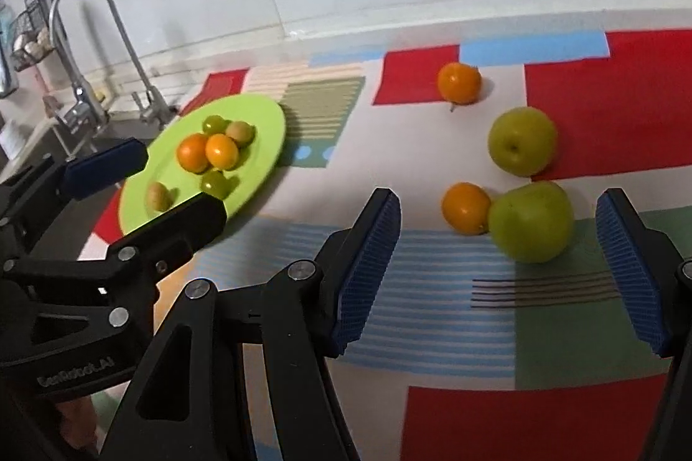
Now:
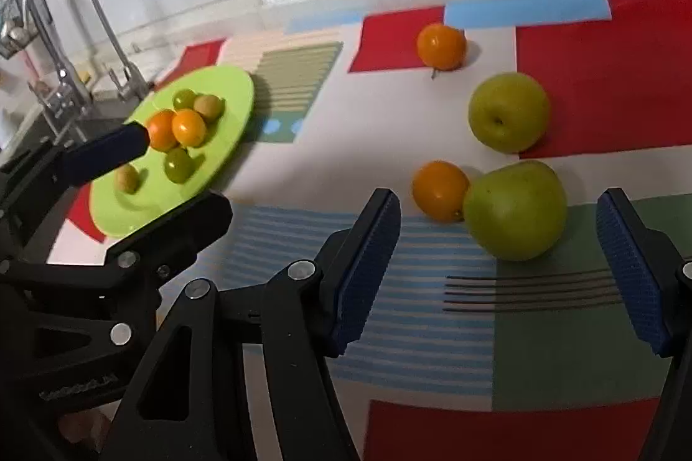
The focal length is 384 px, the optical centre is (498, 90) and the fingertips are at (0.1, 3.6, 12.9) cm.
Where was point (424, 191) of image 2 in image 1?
[452, 208]
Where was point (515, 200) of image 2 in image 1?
[531, 211]
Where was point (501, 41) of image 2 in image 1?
[512, 77]
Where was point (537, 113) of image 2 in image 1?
[546, 141]
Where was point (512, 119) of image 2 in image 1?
[525, 147]
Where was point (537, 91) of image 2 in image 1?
[546, 123]
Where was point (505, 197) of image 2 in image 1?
[523, 209]
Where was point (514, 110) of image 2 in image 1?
[527, 139]
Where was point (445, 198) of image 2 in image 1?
[470, 214]
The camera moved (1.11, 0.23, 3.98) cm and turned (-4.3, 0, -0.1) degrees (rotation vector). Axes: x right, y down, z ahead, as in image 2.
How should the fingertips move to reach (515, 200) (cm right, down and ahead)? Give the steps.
Match in image 1: (531, 211)
Lens distortion: too large to triangulate
Estimated depth ≈ 16.5 cm
Right of the camera ≈ 0.8 cm
Down from the camera ≈ 4.9 cm
From the fingertips = (right, down, depth) − fingertips = (0.8, 4.9, 16.5) − (0.1, 3.6, 12.9) = (0.7, 1.3, 3.6) cm
If I closed now, would that point be between the fingertips? no
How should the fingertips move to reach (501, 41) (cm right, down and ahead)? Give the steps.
Match in image 1: (512, 77)
Lens distortion: too large to triangulate
Estimated depth ≈ 34.3 cm
Right of the camera = (x − centre x) × depth / focal length = (501 − 498) × 34.3 / 384 = 0.3 cm
Down from the camera = (y − centre y) × depth / focal length = (41 − 90) × 34.3 / 384 = -4.4 cm
From the fingertips = (right, down, depth) − fingertips = (0.3, -4.4, 34.3) − (0.1, 3.6, 12.9) = (0.2, -8.0, 21.4) cm
If I closed now, would that point be between the fingertips? no
